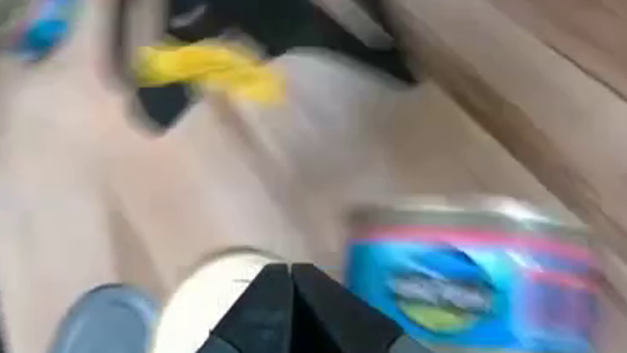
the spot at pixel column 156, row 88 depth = 219 mm.
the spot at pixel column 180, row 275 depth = 306 mm.
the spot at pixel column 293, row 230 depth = 284 mm.
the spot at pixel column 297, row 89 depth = 315 mm.
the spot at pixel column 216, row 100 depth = 341 mm.
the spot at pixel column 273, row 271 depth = 101 mm.
